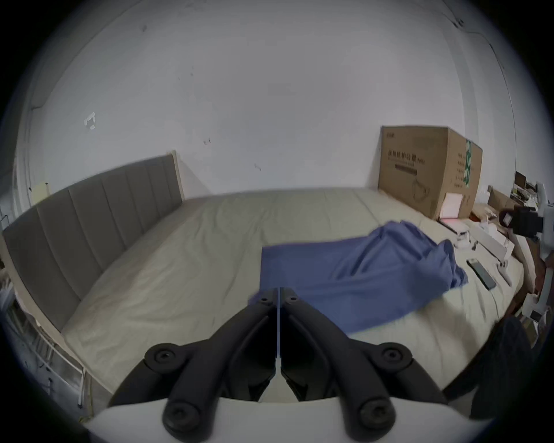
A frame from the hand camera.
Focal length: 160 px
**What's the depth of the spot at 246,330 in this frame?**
0.063 m

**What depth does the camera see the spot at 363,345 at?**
0.052 m

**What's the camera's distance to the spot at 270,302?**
0.087 m

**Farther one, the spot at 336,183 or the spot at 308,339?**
the spot at 336,183

